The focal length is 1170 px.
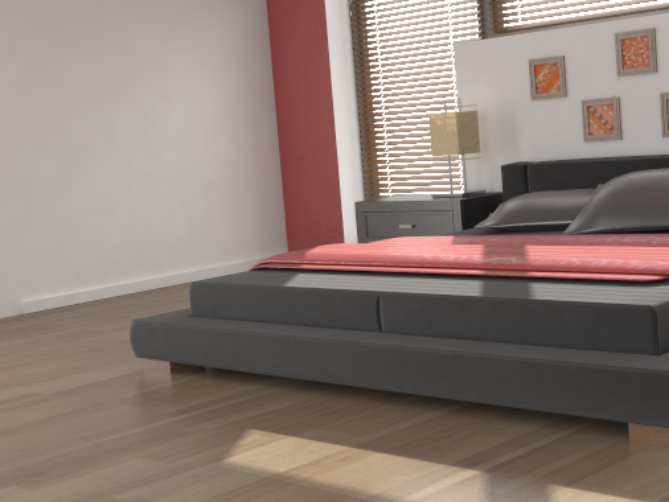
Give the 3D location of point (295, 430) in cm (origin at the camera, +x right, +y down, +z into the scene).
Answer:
(-11, 49, 322)

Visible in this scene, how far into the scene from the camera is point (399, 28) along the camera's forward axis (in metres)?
6.79

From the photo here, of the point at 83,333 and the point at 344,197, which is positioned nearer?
the point at 83,333

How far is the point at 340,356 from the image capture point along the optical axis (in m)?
3.49

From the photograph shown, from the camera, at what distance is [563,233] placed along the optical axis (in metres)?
4.75

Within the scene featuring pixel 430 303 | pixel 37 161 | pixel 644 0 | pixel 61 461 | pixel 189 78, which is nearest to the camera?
pixel 61 461

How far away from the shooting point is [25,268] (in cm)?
602

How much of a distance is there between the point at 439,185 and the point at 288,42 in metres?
1.33

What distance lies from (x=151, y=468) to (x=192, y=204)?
3.95m

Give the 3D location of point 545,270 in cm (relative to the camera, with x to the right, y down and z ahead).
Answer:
(63, 6, 355)

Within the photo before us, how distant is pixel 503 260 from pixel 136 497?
4.90ft

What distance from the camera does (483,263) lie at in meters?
3.73

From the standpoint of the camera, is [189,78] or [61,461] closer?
[61,461]

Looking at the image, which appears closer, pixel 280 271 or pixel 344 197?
pixel 280 271

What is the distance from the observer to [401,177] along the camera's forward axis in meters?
6.86

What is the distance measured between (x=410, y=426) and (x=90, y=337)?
90.6 inches

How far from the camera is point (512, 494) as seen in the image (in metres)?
2.53

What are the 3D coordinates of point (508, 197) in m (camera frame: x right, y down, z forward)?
(0.85, -0.26, 5.77)

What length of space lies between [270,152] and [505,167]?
1.93 m

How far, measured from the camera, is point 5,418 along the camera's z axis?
365 centimetres

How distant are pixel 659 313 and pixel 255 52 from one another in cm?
460

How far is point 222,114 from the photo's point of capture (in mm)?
6956

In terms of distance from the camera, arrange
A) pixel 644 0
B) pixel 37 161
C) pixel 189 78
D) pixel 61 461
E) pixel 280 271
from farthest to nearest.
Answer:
pixel 189 78
pixel 37 161
pixel 644 0
pixel 280 271
pixel 61 461
